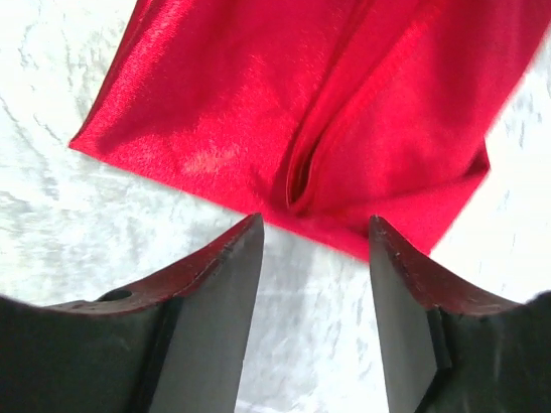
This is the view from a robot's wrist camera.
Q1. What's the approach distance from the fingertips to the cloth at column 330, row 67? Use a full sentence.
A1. The approach depth from the fingertips to the cloth at column 330, row 67 is about 62 mm.

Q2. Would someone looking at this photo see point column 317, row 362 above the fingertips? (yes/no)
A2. No.

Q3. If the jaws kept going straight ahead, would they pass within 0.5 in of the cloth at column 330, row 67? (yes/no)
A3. no

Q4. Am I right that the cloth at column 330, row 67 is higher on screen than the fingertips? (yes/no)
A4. Yes.

